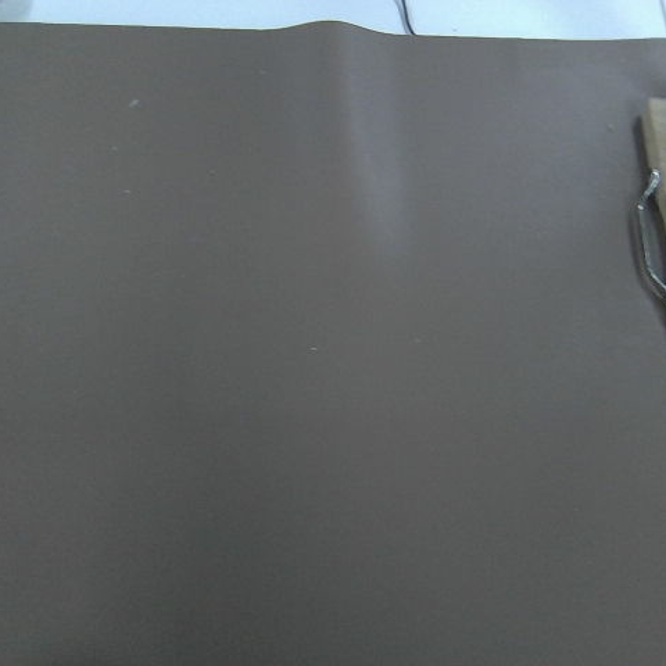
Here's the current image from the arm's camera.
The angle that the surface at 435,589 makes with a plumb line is 90°.
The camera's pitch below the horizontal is 70°.
